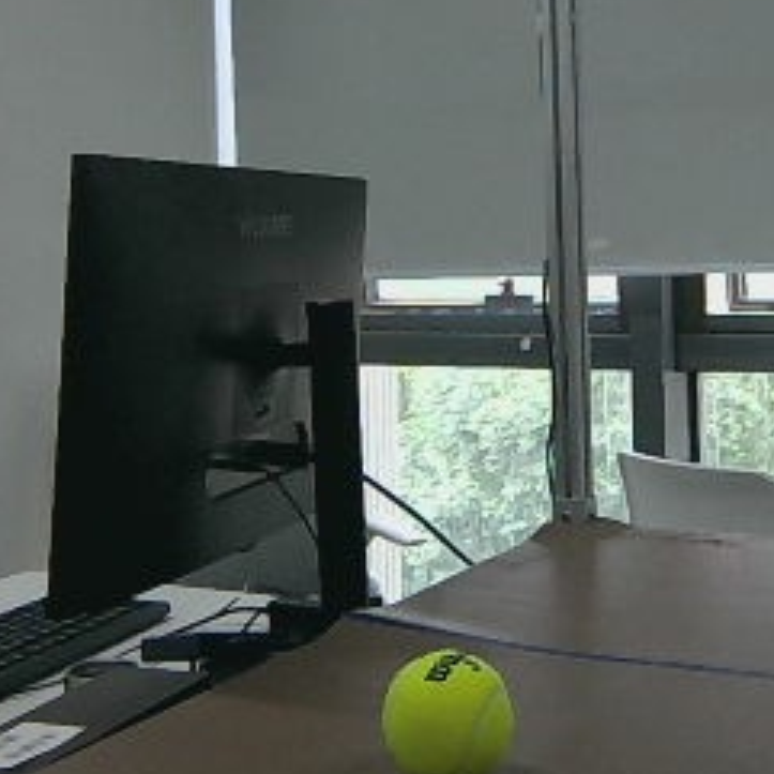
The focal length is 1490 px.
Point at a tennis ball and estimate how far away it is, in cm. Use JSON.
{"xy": [448, 717], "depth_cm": 75.9}
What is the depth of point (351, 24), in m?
2.97
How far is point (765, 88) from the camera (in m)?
2.65
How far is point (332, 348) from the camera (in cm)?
122.3
